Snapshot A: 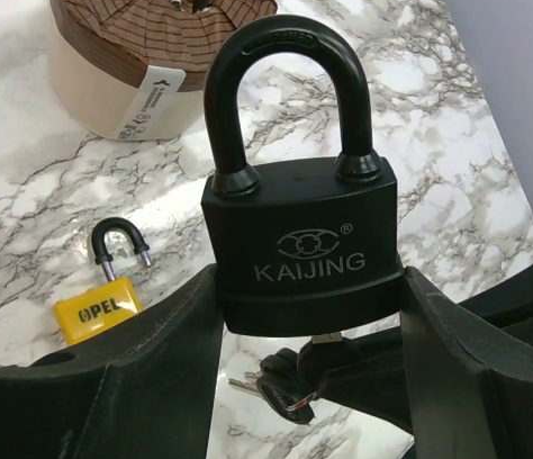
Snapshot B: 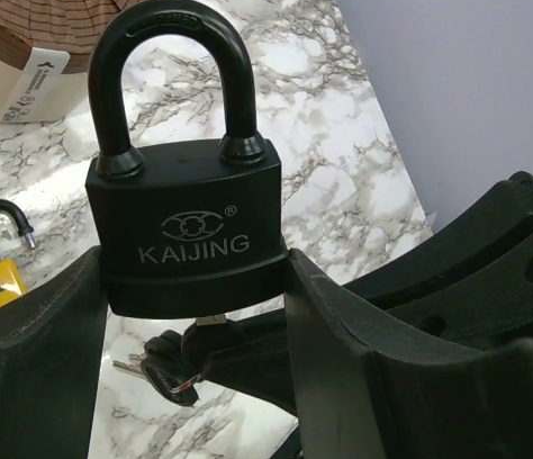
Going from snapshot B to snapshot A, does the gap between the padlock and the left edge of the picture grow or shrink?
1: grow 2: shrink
1
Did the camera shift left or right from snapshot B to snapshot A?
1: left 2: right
1
